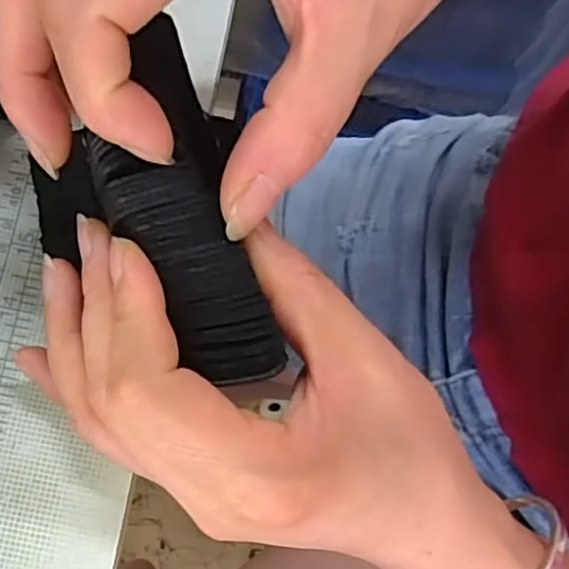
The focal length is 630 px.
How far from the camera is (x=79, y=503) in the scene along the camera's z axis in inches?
7.59

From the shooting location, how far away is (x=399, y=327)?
43.7 centimetres

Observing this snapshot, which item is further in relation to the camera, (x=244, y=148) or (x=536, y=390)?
(x=536, y=390)

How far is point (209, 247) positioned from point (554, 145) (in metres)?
0.229

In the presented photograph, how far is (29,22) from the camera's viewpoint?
0.157 metres

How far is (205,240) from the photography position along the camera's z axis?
0.545 ft

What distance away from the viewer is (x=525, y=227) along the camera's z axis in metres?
0.351

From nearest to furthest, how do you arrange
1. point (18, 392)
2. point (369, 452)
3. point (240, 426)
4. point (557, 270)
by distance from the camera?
1. point (240, 426)
2. point (369, 452)
3. point (18, 392)
4. point (557, 270)

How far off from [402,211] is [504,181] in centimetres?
9.0

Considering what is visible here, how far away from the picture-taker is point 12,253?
22.3 cm

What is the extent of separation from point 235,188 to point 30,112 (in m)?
0.057

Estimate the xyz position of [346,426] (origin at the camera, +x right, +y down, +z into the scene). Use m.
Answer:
(0.015, 0.039, 0.171)

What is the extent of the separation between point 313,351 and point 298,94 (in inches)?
2.53

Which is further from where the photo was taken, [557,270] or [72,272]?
[557,270]

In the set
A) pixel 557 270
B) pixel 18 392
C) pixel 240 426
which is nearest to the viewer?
pixel 240 426

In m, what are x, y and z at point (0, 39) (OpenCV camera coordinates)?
(-0.071, -0.059, 0.158)

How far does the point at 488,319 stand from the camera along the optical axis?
372mm

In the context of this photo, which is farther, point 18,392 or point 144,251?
point 18,392

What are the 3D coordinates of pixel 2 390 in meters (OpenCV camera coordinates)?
(-0.098, 0.036, 0.201)

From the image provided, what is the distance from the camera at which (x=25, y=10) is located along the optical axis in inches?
6.12

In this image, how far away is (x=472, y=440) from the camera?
14.77 inches

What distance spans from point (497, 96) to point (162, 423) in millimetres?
819

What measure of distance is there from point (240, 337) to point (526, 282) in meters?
0.219
